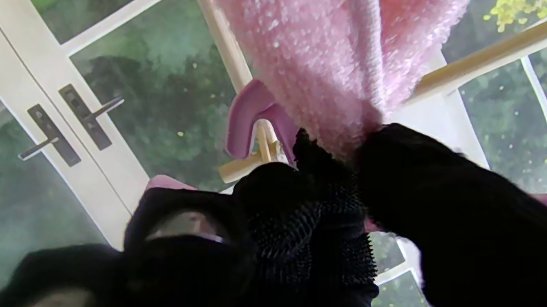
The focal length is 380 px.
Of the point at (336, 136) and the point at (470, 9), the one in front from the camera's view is the point at (336, 136).
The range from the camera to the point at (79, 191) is 41.8 centimetres.
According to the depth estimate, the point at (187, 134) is 40.9 centimetres from the camera.
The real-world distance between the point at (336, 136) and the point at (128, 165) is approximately 36.2 centimetres.
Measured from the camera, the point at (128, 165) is 41.5 centimetres away.
